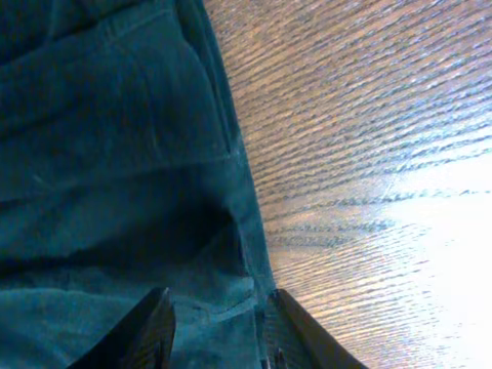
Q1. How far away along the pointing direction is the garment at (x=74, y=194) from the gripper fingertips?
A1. 0.057 meters from the fingertips.

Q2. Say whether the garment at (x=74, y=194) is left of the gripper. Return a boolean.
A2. True

